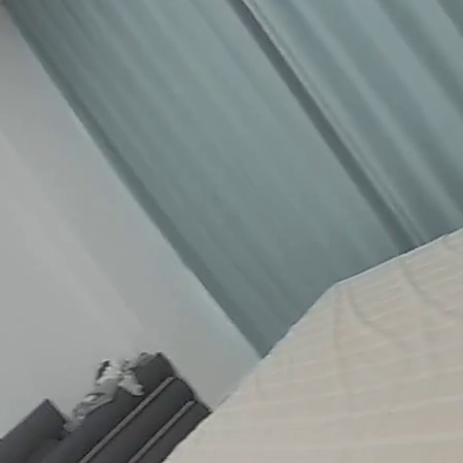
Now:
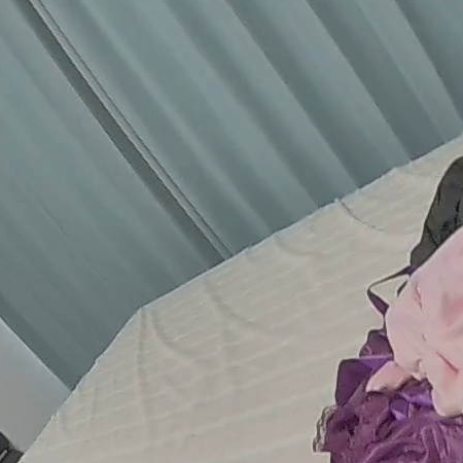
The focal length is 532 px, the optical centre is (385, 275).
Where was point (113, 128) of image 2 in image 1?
[317, 112]
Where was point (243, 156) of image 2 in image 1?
[442, 145]
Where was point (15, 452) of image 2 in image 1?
[204, 405]
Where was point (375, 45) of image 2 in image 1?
out of view
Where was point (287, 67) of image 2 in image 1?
out of view
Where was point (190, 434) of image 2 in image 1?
[388, 411]
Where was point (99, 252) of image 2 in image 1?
[297, 227]
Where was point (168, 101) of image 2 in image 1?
[370, 89]
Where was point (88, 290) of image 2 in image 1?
[284, 262]
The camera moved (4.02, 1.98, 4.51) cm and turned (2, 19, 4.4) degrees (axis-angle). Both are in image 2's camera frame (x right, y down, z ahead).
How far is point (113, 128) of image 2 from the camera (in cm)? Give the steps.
In image 1: (317, 112)
Lens distortion: too large to triangulate
Depth: about 177.0 cm
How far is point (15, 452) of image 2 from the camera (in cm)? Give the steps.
In image 1: (204, 405)
Lens distortion: too large to triangulate
Depth: about 233.2 cm
